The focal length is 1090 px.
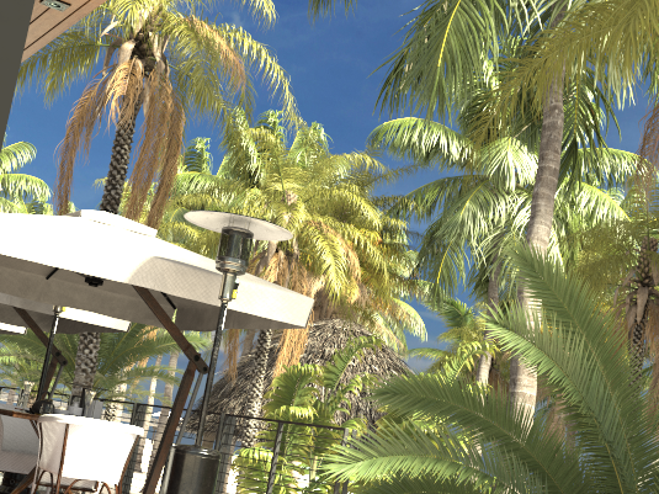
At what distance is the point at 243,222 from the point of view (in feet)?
23.1

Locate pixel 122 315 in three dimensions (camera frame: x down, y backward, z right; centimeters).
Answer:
(60, -950, -179)

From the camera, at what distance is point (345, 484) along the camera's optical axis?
6.81 m

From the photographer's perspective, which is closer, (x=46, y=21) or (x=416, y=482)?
(x=46, y=21)

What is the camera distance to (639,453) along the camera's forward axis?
24.8 ft

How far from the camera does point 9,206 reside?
176 ft

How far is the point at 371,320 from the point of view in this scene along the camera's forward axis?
3695cm

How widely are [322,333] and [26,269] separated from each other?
18.4 meters

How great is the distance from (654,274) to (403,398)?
16.0 meters

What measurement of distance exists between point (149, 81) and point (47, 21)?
1608 centimetres

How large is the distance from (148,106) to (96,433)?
52.1 feet

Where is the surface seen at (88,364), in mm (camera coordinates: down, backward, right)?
(2294, -21431, -4710)

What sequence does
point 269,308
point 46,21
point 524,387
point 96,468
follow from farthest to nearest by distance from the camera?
point 524,387
point 269,308
point 96,468
point 46,21

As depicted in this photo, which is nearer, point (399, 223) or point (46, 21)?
point (46, 21)

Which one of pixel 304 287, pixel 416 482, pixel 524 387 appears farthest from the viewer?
pixel 304 287

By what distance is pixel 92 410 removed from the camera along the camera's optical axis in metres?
7.92

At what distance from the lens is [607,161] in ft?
106

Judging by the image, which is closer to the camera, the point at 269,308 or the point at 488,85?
the point at 269,308

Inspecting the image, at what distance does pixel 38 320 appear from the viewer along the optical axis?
12.5 meters

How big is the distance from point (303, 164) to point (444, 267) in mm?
12786

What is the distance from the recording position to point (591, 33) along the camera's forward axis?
10.6 m

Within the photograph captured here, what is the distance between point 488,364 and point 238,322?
23.8 meters

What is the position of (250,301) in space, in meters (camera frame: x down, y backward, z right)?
(0.37, -7.48, -0.54)
